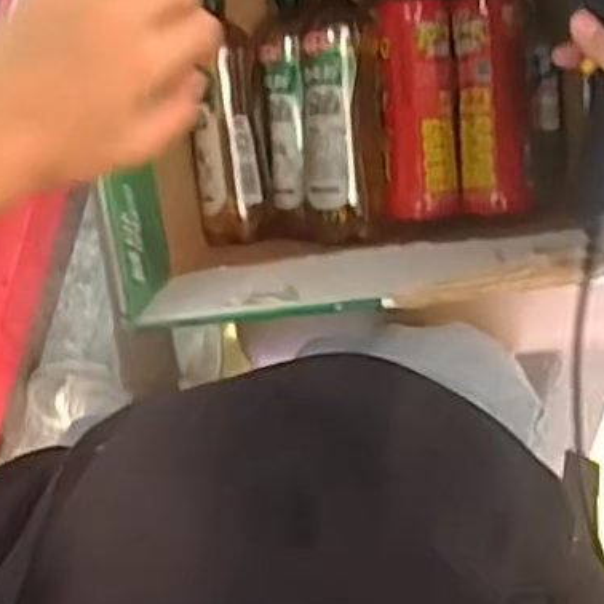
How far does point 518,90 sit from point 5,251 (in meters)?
0.744

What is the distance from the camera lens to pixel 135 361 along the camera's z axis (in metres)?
0.801

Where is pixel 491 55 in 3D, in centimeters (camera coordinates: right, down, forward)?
(16.1, -21.0, 83.9)

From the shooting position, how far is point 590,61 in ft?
1.837

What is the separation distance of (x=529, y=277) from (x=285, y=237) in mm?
346

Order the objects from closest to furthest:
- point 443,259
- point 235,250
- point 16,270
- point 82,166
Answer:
point 82,166, point 443,259, point 235,250, point 16,270

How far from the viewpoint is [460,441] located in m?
0.486

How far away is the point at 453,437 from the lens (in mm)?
486

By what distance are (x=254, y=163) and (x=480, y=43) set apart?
0.232 metres

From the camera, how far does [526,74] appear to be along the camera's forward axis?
33.86 inches

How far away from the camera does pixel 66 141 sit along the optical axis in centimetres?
45.4

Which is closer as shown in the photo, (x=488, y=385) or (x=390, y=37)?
(x=488, y=385)

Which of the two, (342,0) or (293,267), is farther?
(342,0)

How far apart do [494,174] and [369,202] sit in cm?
11.0

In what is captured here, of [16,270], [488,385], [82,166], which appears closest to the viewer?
[82,166]

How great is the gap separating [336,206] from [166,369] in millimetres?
202

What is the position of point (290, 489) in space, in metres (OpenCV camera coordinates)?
(-0.005, 0.081, 0.439)

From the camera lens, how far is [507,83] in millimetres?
843

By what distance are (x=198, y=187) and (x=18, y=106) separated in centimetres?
48.8

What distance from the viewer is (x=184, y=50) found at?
49.2 centimetres

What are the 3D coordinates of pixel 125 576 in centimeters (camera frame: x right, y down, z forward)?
(-7.2, 11.1, 41.0)

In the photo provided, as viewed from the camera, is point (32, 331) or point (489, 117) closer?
point (489, 117)

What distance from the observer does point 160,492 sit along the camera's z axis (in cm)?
46.3
